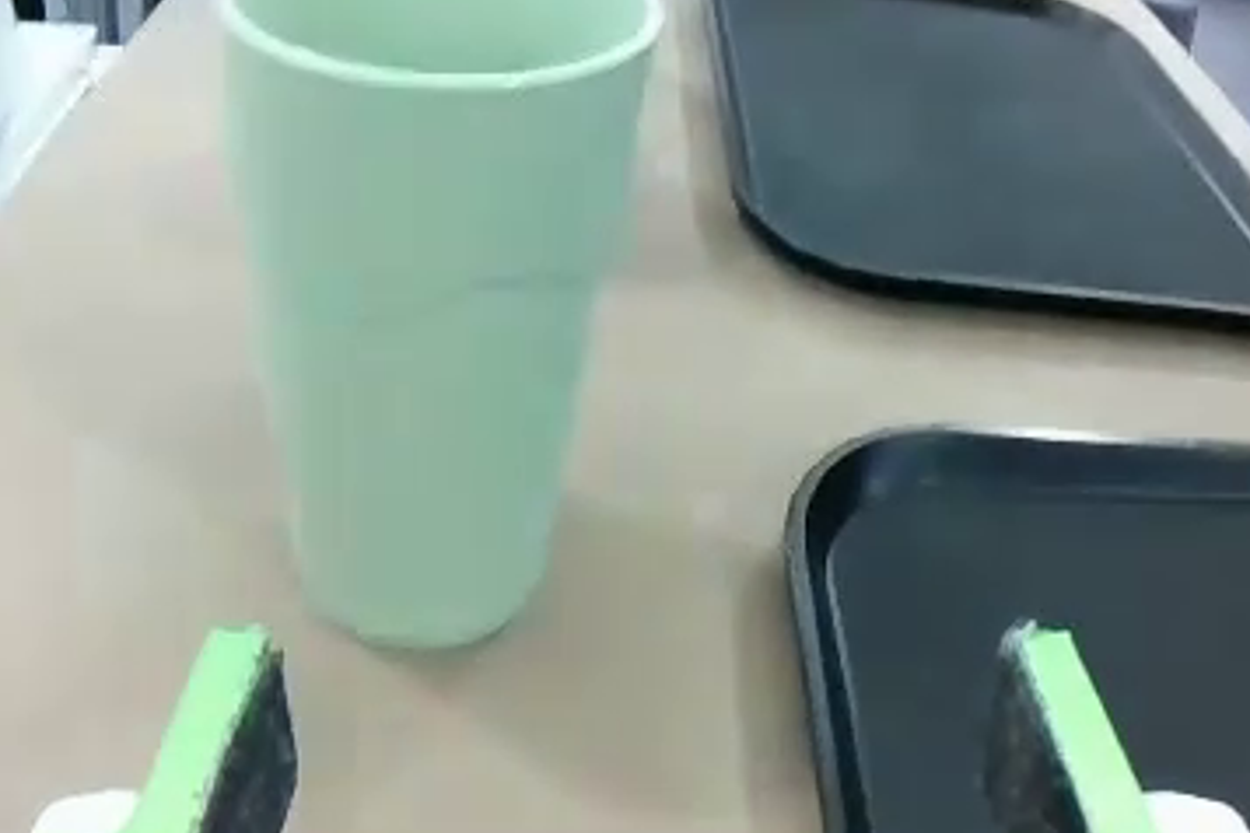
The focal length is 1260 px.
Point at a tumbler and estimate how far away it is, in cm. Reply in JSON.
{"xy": [439, 271], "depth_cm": 23.0}
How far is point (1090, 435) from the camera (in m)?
0.384
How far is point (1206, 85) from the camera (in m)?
0.705
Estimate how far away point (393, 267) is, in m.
0.229
